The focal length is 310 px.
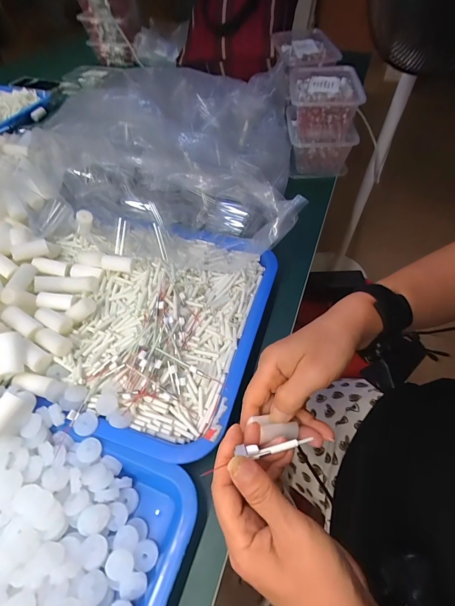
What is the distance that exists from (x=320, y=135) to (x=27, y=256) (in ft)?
1.653

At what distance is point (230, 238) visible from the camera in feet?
1.452

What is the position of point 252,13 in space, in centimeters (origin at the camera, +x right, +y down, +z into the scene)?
(5.7, -66.1, 70.4)

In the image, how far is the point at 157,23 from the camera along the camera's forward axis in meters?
0.958

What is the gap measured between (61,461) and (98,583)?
0.098 metres

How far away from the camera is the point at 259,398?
260mm

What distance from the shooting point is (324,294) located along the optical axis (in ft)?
2.335

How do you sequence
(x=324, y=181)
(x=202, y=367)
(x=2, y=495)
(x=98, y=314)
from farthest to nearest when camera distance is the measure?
(x=324, y=181)
(x=98, y=314)
(x=202, y=367)
(x=2, y=495)

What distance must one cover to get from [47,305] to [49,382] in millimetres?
102

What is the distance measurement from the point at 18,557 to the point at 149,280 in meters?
0.276

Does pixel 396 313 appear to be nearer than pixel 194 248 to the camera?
Yes

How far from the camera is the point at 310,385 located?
0.800 ft

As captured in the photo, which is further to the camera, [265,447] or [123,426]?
[123,426]

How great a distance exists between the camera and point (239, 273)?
1.310 feet

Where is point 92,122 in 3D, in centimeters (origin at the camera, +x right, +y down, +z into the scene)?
(-20.9, -28.0, 47.8)

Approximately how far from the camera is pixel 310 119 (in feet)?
1.743

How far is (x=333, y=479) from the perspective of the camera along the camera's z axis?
42.2cm

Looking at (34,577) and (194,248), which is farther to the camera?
(194,248)

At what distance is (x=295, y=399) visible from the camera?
0.245 metres

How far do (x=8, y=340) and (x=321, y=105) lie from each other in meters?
0.539

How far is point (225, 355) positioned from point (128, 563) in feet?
0.646

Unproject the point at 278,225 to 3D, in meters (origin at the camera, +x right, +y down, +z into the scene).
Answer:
(0.062, -0.094, 0.374)

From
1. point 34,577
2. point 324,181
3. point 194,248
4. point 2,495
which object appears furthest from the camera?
point 324,181
